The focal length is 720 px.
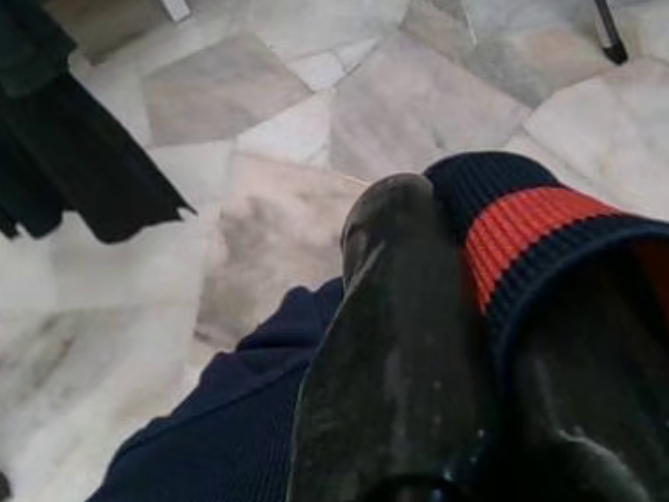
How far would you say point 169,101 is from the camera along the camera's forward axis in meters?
1.192

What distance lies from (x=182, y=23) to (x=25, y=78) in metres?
0.783

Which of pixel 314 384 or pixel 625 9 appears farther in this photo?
pixel 625 9

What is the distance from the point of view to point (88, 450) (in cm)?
89.7

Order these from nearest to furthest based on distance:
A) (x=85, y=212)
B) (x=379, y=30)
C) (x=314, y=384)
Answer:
(x=314, y=384), (x=85, y=212), (x=379, y=30)

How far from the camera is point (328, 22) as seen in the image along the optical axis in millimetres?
1197

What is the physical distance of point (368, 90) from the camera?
3.583ft

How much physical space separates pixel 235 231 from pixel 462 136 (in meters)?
0.351

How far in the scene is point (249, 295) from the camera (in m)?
0.956

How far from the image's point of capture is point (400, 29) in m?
1.146

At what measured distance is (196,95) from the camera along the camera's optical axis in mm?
1182

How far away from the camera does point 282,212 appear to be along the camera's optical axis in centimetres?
101.2

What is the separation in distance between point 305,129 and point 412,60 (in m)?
0.203

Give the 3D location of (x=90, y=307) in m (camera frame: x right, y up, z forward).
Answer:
(-0.342, -0.079, 1.005)

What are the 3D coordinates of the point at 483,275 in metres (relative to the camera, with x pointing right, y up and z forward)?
(0.013, -0.002, 0.064)

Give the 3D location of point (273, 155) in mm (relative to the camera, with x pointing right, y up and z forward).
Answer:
(-91, 144, 1070)

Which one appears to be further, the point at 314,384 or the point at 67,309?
the point at 67,309

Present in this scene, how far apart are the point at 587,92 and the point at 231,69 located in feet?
1.894

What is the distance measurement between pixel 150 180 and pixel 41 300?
0.332 meters

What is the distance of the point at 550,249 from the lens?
61 millimetres

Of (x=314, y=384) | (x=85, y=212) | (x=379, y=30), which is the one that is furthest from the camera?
(x=379, y=30)

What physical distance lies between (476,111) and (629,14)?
285 mm
